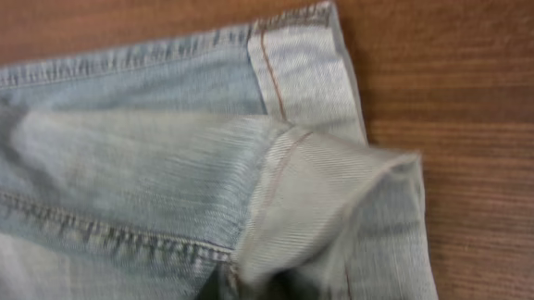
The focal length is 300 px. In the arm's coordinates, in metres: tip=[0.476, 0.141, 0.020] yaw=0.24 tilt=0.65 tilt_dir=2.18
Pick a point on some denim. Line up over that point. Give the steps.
Denim: pixel (167, 160)
Where the gripper would land: (268, 263)
Error right in the picture ≈ -0.047 m
Error up in the picture ≈ 0.044 m
Picture right, in the arm's axes = (cos(yaw), sin(yaw)) = (cos(0.24), sin(0.24)) = (0.971, 0.238)
Picture up, in the arm's axes = (-sin(yaw), cos(yaw)) = (-0.238, 0.971)
Move = error right × picture right + error up × picture up = -0.047 × (0.971, 0.238) + 0.044 × (-0.238, 0.971) = (-0.056, 0.032) m
Goal = tip + move = (0.476, 0.141) + (-0.056, 0.032) = (0.420, 0.173) m
Length of the move = √((-0.056)² + 0.032²) = 0.064 m
Lined up before the move (within 0.02 m)? 0.064 ≥ 0.02, so no
